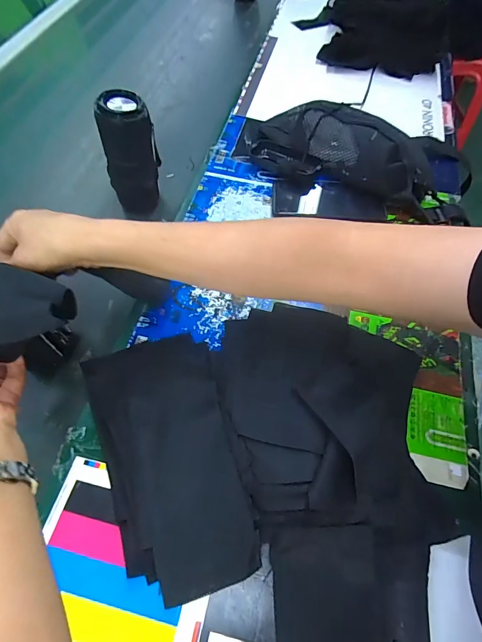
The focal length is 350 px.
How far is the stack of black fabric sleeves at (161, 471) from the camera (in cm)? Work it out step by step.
Opposite edges: (137, 345), (201, 597)
Actual size ≈ 24.8 cm
Size in the image = sqrt((201 - 137)^2 + (597 - 345)^2) = 260 px
Distance = focal length * actual size / size in the image = 350 * 24.8 / 260 = 33.4 cm
